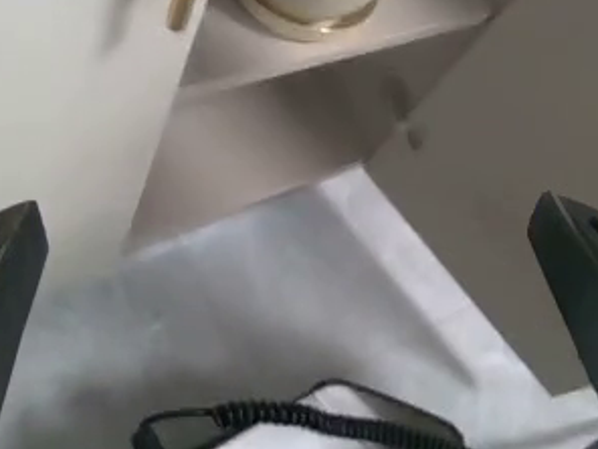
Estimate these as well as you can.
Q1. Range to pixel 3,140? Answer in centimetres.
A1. Depth: 39.5 centimetres.

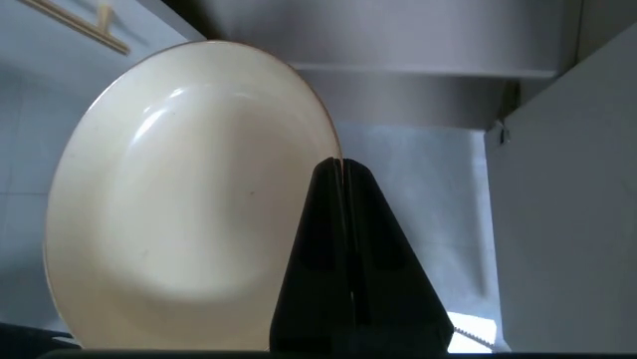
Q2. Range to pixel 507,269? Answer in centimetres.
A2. Depth: 56.3 centimetres.

